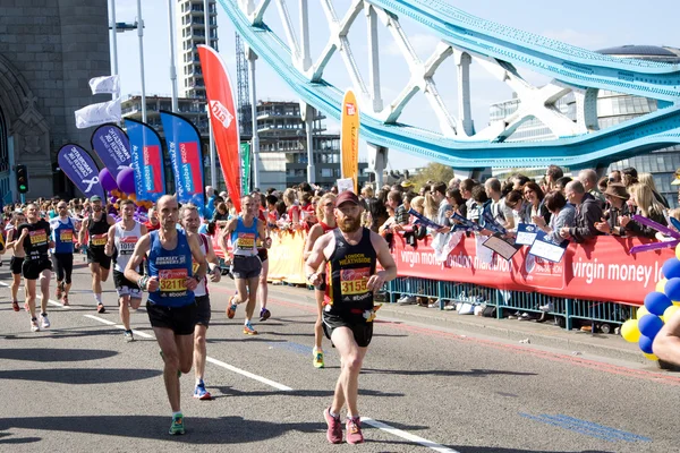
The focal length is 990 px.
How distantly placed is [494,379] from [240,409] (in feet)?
8.69

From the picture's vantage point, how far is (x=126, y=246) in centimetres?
1389

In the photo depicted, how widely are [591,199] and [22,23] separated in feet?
181

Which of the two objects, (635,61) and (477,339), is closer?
(477,339)

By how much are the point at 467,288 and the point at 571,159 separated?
67.1ft

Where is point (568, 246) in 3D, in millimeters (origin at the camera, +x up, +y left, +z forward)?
(-253, -2909, 12641)

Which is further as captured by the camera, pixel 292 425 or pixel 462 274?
pixel 462 274

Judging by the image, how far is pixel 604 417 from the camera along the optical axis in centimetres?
812

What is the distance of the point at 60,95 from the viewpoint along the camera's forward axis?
201 feet

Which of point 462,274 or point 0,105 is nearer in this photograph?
point 462,274

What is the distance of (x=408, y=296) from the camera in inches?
651

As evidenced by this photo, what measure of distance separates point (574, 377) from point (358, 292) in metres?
3.41

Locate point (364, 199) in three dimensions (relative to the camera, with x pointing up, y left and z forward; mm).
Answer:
(456, -417, 17000)

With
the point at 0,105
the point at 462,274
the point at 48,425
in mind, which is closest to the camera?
the point at 48,425

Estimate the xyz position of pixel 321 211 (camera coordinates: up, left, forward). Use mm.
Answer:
(172, 210, 11164)

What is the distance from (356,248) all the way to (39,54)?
58003 millimetres

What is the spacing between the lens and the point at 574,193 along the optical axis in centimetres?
1216

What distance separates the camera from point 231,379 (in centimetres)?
1023

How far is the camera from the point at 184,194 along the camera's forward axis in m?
23.5

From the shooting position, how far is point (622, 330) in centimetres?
1016

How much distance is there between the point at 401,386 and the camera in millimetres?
9633

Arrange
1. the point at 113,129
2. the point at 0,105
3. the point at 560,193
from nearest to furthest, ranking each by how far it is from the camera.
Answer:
the point at 560,193 < the point at 113,129 < the point at 0,105

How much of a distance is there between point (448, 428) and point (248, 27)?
50410 mm
